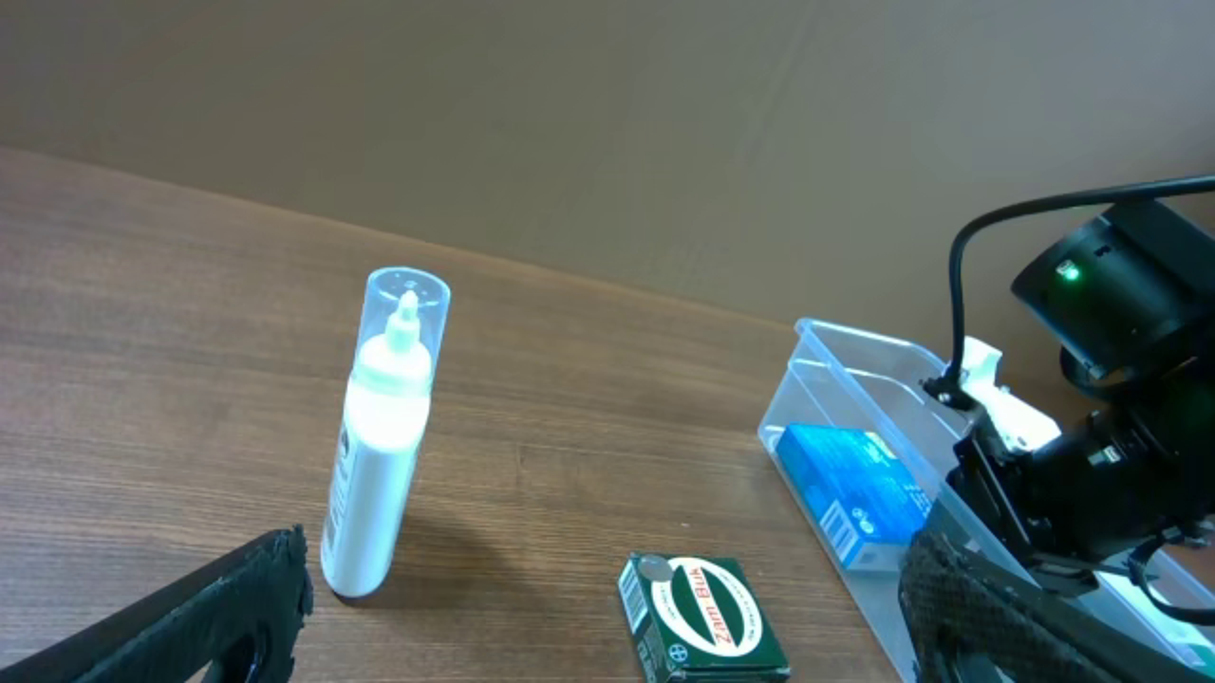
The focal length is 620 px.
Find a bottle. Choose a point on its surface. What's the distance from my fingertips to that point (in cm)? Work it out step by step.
Where the fingertips would meet: at (603, 560), depth ≈ 9.5 cm
Bottle: at (386, 410), depth ≈ 21.8 cm
Forward = object depth - fingertip depth = 21.8 - 9.5 = 12.3 cm
Right of the fingertips ≈ -7.8 cm
Down from the fingertips ≈ -1.0 cm
Total distance = sqrt(forward^2 + right^2 + down^2) = sqrt(12.3^2 + (-7.8)^2 + (-1.0)^2) = 14.6 cm
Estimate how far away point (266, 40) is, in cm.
48.1
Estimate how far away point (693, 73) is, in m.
0.545
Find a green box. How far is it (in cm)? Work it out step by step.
Pixel: (693, 615)
Opposite edges: (627, 617), (764, 617)
Size in pixels = 764 - 627 = 137 px
True size ≈ 6.5 cm
Distance = focal length * true size / size in pixels = 620 * 6.5 / 137 = 29.4 cm
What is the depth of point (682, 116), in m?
0.565
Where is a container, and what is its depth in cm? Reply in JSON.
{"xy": [849, 387], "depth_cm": 39.6}
